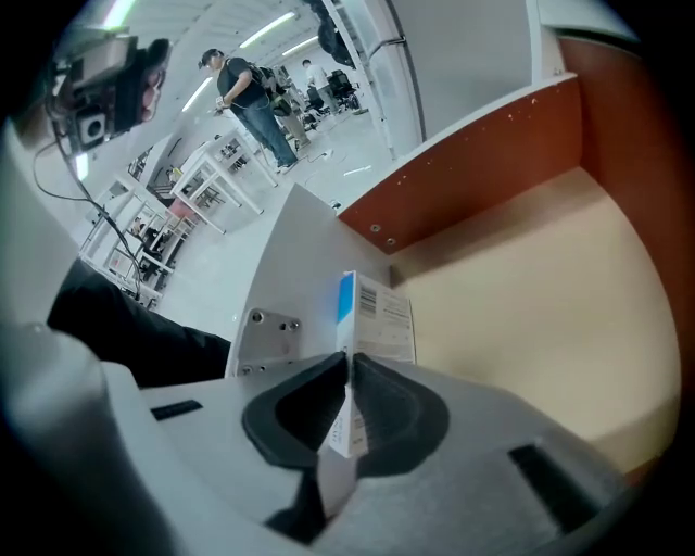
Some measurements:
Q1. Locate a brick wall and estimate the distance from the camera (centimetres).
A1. No brick wall in view, so I can't say.

